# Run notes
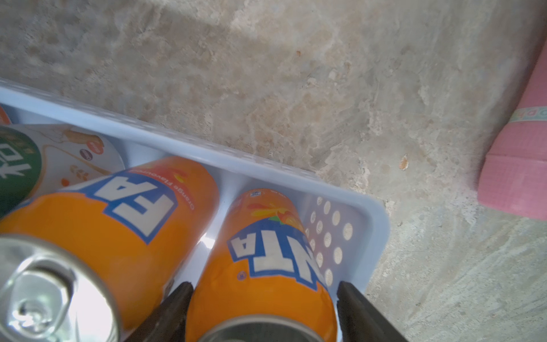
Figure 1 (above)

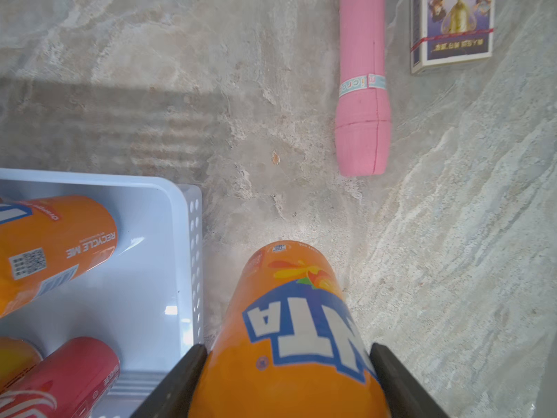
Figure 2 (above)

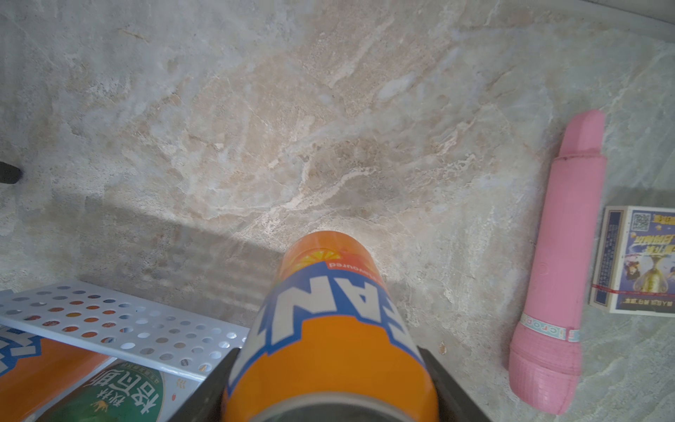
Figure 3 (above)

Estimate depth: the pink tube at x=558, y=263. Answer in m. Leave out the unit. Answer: 0.194
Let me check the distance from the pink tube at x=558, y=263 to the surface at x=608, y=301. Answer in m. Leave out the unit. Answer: 0.068
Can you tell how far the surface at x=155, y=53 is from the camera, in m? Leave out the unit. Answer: 0.227
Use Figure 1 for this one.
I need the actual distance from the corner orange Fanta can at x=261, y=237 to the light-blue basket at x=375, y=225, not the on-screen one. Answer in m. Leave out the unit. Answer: 0.054
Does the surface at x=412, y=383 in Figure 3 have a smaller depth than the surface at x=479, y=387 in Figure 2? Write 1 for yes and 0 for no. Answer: 1
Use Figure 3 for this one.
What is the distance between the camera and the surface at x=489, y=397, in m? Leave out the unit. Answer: 0.236
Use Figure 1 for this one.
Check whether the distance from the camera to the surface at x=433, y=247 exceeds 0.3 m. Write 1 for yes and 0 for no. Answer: 0
